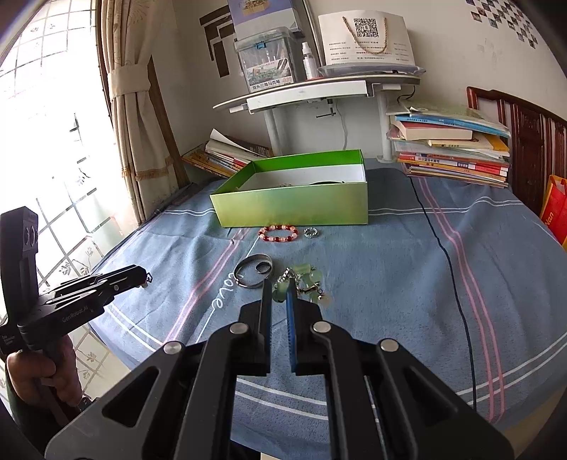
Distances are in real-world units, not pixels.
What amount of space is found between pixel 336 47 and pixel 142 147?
23.01 inches

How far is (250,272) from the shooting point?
0.296 metres

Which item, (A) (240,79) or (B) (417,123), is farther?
(A) (240,79)

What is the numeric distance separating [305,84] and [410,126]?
0.746 ft

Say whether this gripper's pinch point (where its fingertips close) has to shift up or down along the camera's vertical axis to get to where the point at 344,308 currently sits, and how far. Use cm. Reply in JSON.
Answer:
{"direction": "down", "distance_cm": 4.7}

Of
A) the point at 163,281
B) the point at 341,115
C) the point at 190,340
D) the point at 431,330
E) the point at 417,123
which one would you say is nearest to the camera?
the point at 431,330

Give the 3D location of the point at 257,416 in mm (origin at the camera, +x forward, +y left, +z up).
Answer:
(133, 19, -157)

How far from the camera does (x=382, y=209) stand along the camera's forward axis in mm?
355

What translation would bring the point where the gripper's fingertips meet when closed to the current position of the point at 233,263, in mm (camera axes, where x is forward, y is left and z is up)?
(192, 71, -14)

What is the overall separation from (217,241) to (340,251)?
217mm

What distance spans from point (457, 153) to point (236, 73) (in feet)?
2.328

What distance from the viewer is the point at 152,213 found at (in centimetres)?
58.1

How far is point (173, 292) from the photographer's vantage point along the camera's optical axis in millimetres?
288

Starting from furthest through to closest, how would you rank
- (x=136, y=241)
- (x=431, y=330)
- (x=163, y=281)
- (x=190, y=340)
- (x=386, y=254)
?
1. (x=136, y=241)
2. (x=163, y=281)
3. (x=386, y=254)
4. (x=190, y=340)
5. (x=431, y=330)

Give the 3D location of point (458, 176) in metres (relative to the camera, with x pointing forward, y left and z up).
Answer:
(0.364, -0.406, 0.122)

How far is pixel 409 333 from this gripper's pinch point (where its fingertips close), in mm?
143

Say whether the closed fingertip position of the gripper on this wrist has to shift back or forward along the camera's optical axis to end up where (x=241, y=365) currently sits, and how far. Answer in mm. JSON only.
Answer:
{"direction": "back", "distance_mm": 69}

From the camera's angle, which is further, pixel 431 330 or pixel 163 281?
pixel 163 281

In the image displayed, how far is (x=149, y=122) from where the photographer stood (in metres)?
0.479

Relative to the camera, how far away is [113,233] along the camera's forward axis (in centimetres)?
57.9

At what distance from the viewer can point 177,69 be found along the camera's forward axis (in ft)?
1.883

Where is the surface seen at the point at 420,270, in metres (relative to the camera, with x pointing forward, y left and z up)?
(0.225, -0.171, -0.050)

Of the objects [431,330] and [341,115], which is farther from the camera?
[341,115]

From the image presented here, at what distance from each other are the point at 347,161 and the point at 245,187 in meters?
0.244

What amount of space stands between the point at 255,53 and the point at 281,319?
60.1 centimetres

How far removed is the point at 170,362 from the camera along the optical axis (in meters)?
0.051

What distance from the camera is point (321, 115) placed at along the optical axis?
58.0 centimetres
